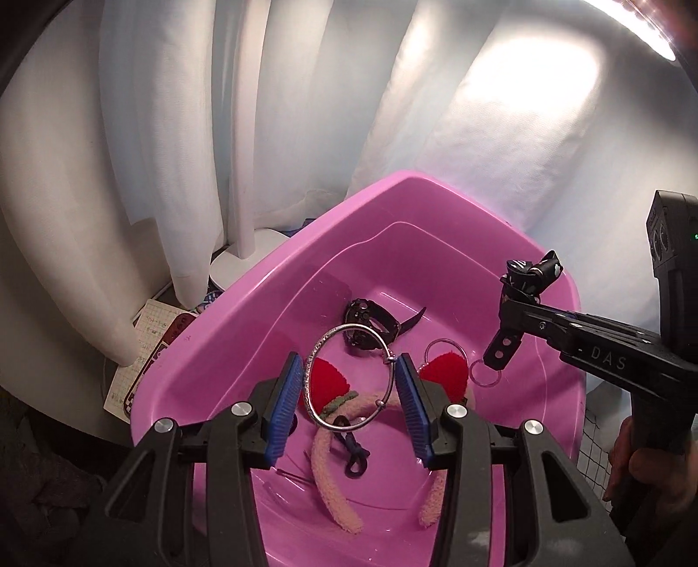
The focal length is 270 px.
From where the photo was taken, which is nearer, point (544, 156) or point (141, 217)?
point (544, 156)

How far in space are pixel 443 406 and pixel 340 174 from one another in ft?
1.258

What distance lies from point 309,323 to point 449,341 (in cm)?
22.6

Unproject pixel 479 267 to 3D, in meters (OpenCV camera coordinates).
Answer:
(0.162, -0.030, 0.306)

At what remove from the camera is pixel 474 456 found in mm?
55

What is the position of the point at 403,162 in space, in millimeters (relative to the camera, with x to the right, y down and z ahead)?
(69, -167, 315)

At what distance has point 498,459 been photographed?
0.061m

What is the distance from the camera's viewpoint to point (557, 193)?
0.226 metres

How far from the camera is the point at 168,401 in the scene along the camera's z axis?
10.2 cm

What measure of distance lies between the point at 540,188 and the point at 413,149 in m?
0.162

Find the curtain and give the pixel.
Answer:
(523,109)

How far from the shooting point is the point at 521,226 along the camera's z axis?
0.861 feet

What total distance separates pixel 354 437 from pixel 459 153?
0.323 metres

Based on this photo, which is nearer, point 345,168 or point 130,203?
point 130,203

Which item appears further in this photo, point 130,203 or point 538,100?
point 130,203

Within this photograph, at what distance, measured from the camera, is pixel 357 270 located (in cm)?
29.7

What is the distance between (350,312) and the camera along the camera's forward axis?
1.052ft

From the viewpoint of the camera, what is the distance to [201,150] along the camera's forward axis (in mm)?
196

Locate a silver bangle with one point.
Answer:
(349, 379)

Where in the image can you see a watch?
(371,325)
